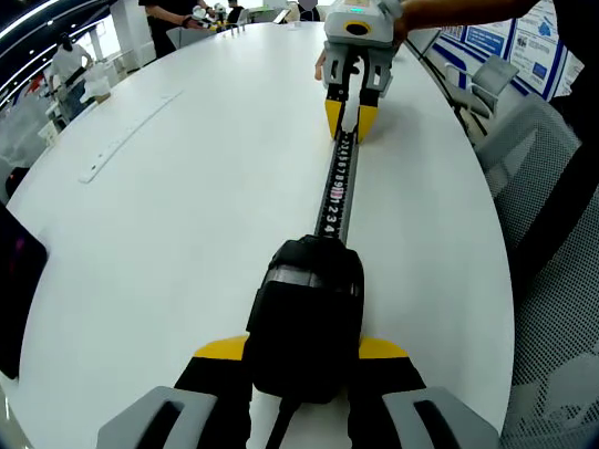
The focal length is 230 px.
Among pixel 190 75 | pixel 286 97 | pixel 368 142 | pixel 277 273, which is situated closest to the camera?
pixel 277 273

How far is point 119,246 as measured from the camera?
0.20m

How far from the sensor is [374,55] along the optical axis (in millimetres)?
220

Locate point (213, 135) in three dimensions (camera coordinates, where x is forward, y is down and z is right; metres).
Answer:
(0.306, -0.129, -0.125)

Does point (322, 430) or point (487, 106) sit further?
point (487, 106)

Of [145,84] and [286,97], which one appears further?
[145,84]

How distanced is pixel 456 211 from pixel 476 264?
0.217 feet

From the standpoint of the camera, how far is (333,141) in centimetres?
28.6

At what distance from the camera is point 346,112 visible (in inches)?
13.13

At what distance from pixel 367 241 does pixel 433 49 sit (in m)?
4.58

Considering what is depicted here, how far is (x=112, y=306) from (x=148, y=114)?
1.354 ft

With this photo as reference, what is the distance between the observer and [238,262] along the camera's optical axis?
193mm

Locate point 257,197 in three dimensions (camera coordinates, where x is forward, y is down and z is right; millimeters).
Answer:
(233, -27, -43)

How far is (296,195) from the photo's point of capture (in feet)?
0.77

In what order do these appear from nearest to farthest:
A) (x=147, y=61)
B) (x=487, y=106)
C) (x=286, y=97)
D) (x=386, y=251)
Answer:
1. (x=386, y=251)
2. (x=286, y=97)
3. (x=487, y=106)
4. (x=147, y=61)

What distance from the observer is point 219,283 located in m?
0.18

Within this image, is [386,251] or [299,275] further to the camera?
[386,251]

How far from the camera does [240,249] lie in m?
0.20

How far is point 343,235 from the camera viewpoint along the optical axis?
200 millimetres

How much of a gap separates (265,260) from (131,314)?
140 millimetres

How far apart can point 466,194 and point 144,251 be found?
373 millimetres

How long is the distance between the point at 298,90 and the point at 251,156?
0.22 m

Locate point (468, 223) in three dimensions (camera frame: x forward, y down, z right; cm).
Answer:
(21.1, -0.2, 18.8)
